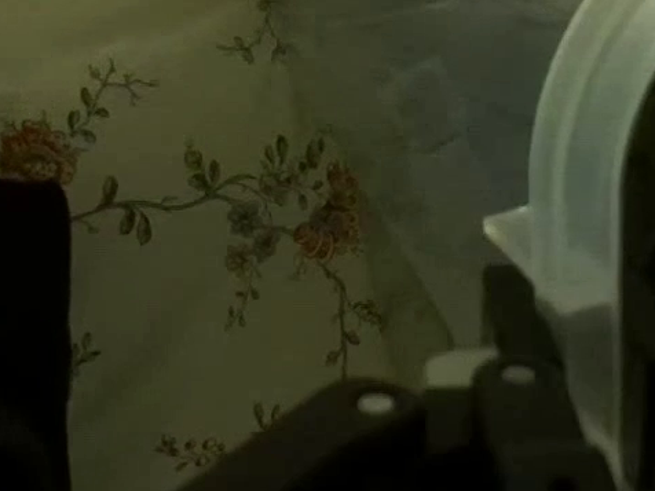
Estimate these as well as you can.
From where this photo was taken, how far away is point (372, 351)? [cm] Digits only.
Answer:
41.7
Estimate how far from the lens point (267, 235) is. [cm] Digits only.
Answer:
37.8
What's the camera's distance to point (285, 307)? [cm] Digits only.
Answer:
39.2
Range to point (218, 26)? [cm] Digits only.
Answer:
34.3
By how much does the camera's distance to point (292, 339) exceed its distance to point (191, 79)? [cm] Digits only.
Answer:
5.3
